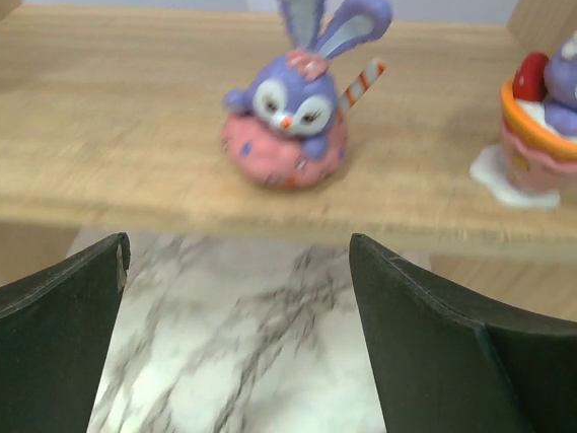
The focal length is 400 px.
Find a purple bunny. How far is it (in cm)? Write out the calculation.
Location: (560, 75)
Endpoints: (560, 48), (560, 133)
Size in pixels = 133 - 48 = 85 px
True size ≈ 2.9 cm
Distance from the camera = focal length · true size / size in pixels = 400 · 2.9 / 85 = 13.6 cm
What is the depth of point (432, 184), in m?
0.18
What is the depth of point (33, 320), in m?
0.09
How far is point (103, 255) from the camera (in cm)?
12.7
